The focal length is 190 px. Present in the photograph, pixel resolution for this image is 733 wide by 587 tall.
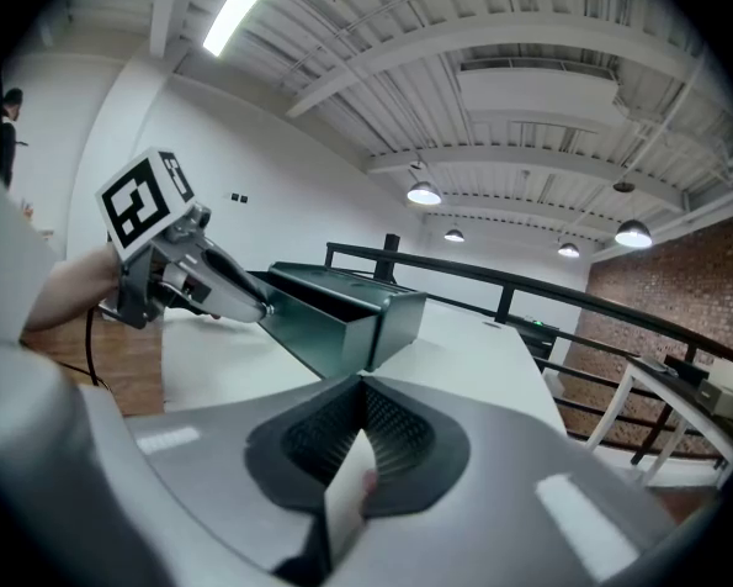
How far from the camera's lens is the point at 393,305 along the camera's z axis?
201 millimetres

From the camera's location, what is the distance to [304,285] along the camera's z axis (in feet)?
0.841

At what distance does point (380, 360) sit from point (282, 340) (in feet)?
0.404

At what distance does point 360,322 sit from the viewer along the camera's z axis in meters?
0.169

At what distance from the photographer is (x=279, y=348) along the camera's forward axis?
213mm

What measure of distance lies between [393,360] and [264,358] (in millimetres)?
162

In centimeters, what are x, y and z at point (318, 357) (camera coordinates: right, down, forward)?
(-4.9, 6.5, 18.1)

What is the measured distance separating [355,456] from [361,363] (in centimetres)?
9.6

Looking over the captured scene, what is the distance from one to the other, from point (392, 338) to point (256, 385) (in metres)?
0.157

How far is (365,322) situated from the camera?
176mm

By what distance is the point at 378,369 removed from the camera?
21.8 centimetres

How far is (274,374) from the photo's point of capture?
0.168 m

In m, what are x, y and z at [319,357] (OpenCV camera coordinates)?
(-0.047, 0.064, 0.180)

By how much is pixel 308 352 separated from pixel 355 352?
5.3cm

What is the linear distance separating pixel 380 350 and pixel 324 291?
0.100 m

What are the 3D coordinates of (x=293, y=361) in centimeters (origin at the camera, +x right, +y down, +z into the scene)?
(-8.2, 7.7, 19.6)

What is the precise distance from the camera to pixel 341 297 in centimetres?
21.7

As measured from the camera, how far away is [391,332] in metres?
0.216
